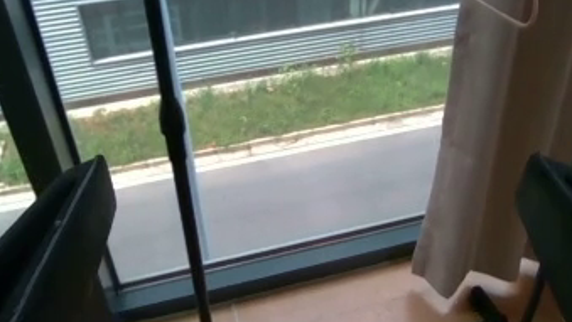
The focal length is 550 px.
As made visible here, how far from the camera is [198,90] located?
121.1 cm

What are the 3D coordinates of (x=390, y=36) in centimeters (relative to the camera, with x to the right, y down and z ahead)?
(23.1, -27.8, 126.2)

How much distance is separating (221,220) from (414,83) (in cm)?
58.8

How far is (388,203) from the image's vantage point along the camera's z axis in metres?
1.540

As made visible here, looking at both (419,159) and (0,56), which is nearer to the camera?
(0,56)

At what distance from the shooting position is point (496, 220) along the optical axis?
129.5 centimetres

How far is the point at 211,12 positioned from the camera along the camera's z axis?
1.125 m

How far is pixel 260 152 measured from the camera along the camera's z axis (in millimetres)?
1352

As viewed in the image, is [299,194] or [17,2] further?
[299,194]

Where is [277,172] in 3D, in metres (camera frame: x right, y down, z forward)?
(-0.025, 0.031, 1.395)

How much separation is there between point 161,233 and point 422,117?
72.2 centimetres

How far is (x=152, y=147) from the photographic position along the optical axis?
4.112 ft

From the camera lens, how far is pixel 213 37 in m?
1.156

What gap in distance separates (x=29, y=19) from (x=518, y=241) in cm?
115.5

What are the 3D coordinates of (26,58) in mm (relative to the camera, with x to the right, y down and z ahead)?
(-442, -174, 940)

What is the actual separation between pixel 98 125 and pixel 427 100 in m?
0.786

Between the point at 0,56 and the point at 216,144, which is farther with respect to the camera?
the point at 216,144

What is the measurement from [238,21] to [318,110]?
29.8cm

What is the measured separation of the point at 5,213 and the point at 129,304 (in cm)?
38.5

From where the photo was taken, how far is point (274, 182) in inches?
55.39

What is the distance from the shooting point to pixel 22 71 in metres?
0.923
